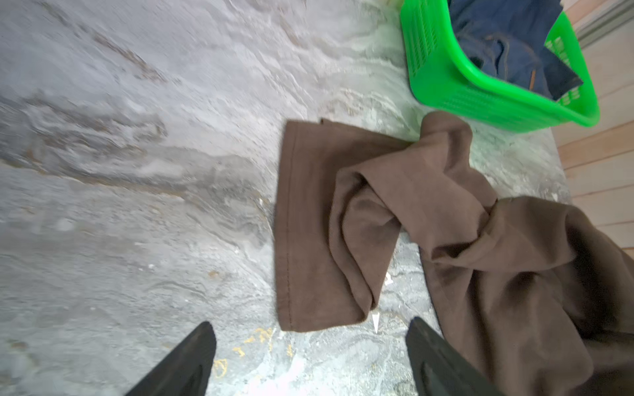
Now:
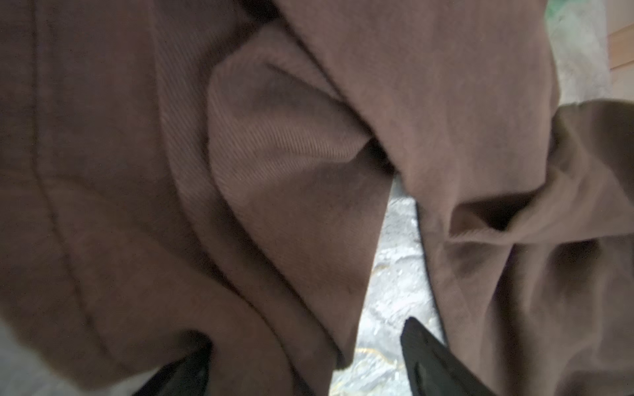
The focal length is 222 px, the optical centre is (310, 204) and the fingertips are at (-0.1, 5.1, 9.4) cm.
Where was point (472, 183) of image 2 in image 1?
[441, 237]
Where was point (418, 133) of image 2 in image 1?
[413, 216]
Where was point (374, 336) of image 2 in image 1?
[398, 308]
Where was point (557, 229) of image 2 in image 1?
[488, 261]
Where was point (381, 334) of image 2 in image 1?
[402, 308]
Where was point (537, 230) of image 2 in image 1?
[474, 260]
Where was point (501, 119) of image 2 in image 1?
[446, 211]
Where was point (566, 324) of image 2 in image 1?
[514, 322]
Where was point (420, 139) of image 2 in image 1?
[414, 218]
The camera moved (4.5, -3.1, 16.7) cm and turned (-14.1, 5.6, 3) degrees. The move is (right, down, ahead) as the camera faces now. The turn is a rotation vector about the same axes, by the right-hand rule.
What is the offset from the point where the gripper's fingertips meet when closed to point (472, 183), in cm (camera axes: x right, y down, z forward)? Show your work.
In image 1: (441, 237)
Lens distortion: small
Without the rotation = (441, 237) rotated by (14.1, -5.6, -3) degrees = (413, 176)
Disparity in x = 413 - 472 = -59 px
Pixels from centre = 413 - 310 = 103 px
Depth = (focal length * move right - pixels from centre * move ahead) / disparity = (222 * 4.5 - 103 * 16.7) / (-59) = (999 - 1720.1) / (-59) = -721.1 / (-59) = 12.2 cm
Right of the camera = (x - centre x) * depth / focal length = (472 - 310) * 12.2 / 222 = 8.9 cm
Down from the camera = (y - centre y) * depth / focal length = (183 - 204) * 12.2 / 222 = -1.2 cm
Offset = (right, down, depth) - fingertips = (8.9, -1.2, 12.2) - (-0.1, 5.1, 9.4) = (9.0, -6.3, 2.8) cm
Between the fingers? no
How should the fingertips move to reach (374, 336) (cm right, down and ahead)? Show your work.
In image 1: (398, 308)
Lens distortion: small
Without the rotation = (398, 308) rotated by (14.1, -5.6, -3) degrees = (372, 241)
Disparity in y = 241 - 336 = -95 px
Pixels from centre = 241 - 204 = 37 px
Depth = (focal length * move down - pixels from centre * move ahead) / disparity = (222 * (-3.1) - 37 * 16.7) / (-95) = (-688.2 - 617.9) / (-95) = -1306.1 / (-95) = 13.7 cm
Right of the camera: about 4.0 cm
Down from the camera: about 7.5 cm
Offset = (right, down, depth) - fingertips = (4.0, 7.5, 13.7) - (-0.1, 5.1, 9.4) = (4.1, 2.4, 4.3) cm
Between the fingers? no
